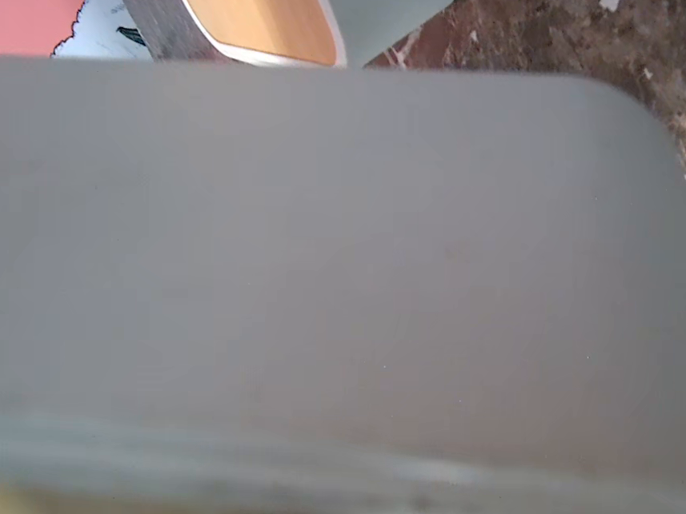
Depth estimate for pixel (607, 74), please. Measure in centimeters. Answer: Maybe 17.7 cm.
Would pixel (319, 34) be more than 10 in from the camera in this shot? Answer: nope
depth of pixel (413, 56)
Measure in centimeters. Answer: Depth: 26.6 cm.
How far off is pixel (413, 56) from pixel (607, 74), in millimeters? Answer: I'd say 109 mm.
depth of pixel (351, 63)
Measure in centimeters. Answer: Approximately 19.8 cm.
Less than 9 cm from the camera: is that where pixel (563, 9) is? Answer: nope
